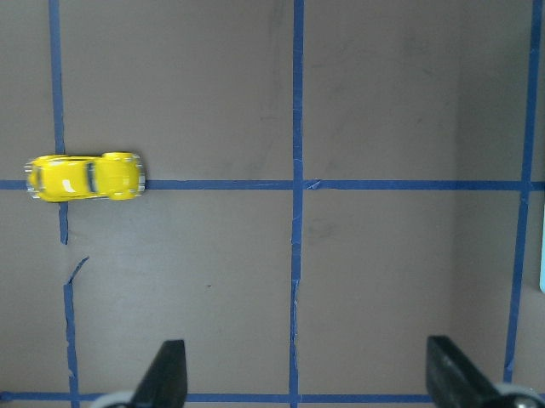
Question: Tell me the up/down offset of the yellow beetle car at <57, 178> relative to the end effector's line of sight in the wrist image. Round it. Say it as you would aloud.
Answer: up: six centimetres

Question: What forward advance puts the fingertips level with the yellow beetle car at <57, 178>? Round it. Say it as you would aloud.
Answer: twenty-three centimetres

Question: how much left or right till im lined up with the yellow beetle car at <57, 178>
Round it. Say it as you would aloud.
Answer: left: twenty-two centimetres

